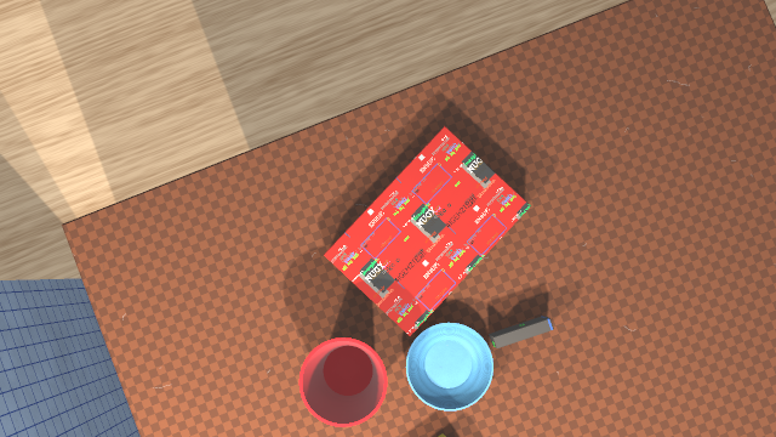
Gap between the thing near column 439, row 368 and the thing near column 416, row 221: 6 mm
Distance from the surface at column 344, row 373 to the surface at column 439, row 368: 97 mm
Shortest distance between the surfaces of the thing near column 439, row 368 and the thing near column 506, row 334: 6 mm
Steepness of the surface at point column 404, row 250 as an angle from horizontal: 0°
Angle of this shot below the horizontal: 86°
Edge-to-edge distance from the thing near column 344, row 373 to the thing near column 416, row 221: 36 mm
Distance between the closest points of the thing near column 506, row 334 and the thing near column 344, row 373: 114 mm
